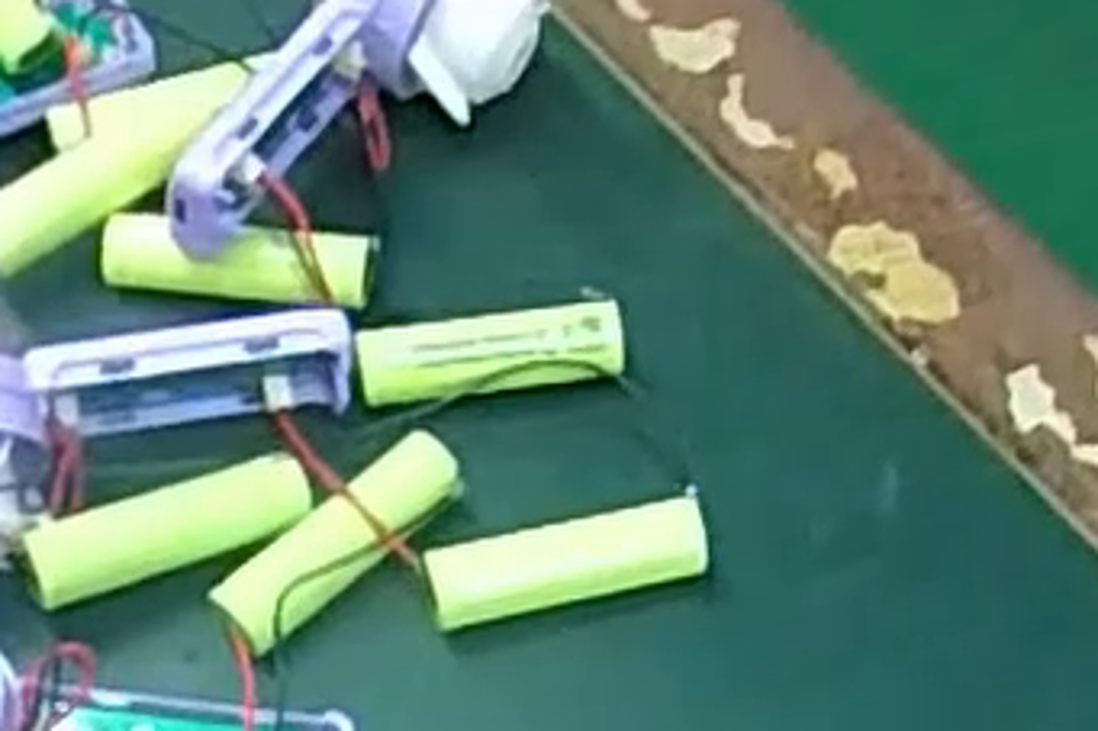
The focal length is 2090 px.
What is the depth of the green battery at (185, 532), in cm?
37.0
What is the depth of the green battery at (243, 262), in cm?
39.7
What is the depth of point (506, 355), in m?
0.39
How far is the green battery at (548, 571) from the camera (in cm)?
37.6
